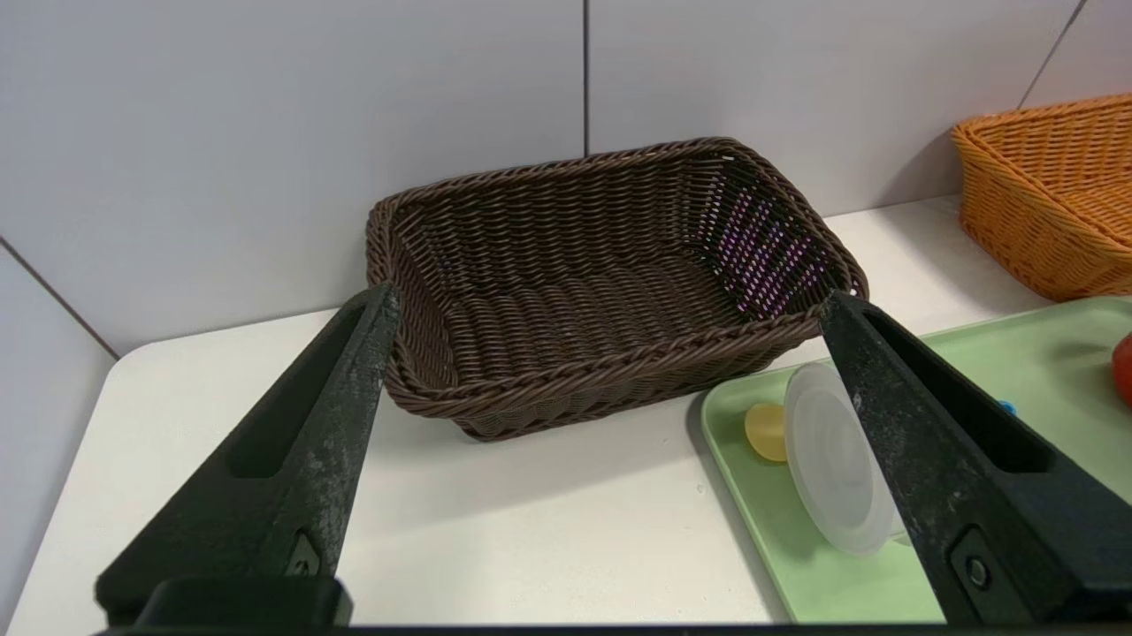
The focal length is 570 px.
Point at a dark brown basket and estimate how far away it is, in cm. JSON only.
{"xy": [615, 276], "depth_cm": 48.6}
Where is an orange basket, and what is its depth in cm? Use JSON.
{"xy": [1047, 155], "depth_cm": 52.9}
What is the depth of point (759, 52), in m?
0.413
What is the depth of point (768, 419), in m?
0.373
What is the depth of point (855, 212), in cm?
55.7
